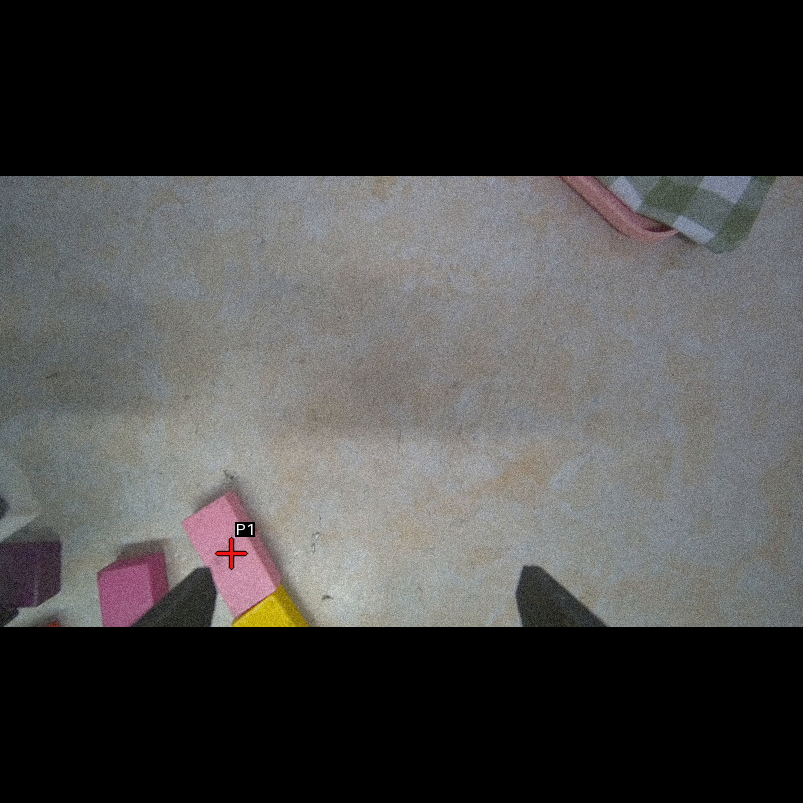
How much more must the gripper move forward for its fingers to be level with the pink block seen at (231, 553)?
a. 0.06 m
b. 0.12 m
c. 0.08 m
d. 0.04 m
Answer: a.
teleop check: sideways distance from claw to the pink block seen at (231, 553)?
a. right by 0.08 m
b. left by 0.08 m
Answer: b.
